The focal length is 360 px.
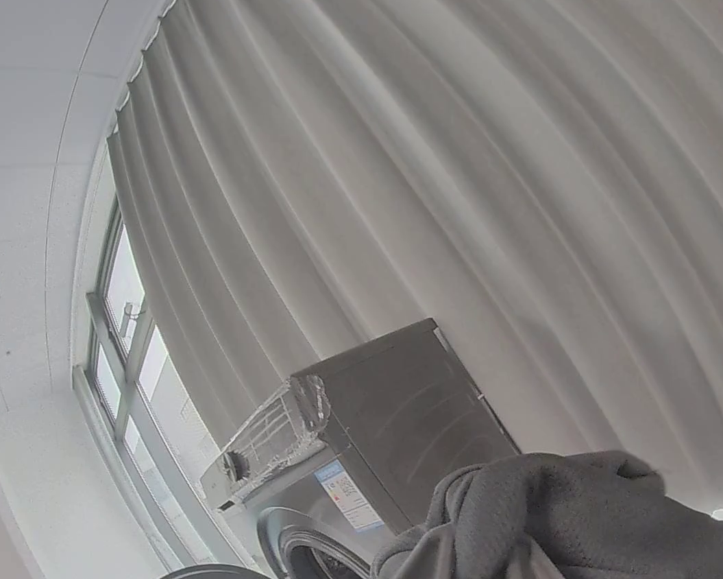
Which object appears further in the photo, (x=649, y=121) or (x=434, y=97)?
(x=434, y=97)

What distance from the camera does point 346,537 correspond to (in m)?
0.482

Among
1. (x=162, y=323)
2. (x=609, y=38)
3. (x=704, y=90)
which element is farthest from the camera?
(x=162, y=323)

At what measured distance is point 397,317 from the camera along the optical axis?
0.916m

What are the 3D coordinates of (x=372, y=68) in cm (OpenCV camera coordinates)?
(-0.1, -51.7, 79.8)

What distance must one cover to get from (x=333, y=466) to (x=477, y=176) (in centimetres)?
60.5

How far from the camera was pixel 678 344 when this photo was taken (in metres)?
0.480

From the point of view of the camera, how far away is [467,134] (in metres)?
0.735

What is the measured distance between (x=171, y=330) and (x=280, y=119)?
3.296 feet

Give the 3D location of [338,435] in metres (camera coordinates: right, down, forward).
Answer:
(-0.038, 0.194, 0.469)

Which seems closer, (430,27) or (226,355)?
(430,27)

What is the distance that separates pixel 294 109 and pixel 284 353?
2.378 ft

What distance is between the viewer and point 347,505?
1.499 feet

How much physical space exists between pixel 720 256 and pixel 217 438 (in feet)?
5.845

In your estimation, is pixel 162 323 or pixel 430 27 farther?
pixel 162 323

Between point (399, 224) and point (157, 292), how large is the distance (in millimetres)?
1284

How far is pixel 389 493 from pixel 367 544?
0.097 m

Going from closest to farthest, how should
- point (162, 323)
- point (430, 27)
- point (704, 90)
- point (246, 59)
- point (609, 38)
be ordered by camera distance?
point (704, 90) < point (609, 38) < point (430, 27) < point (246, 59) < point (162, 323)

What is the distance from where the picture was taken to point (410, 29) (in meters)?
0.789

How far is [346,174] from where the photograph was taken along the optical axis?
2.940 ft

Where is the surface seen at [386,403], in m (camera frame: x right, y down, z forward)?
(0.035, 0.181, 0.554)

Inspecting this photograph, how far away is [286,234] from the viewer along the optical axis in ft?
3.849

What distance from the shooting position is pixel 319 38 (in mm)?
957
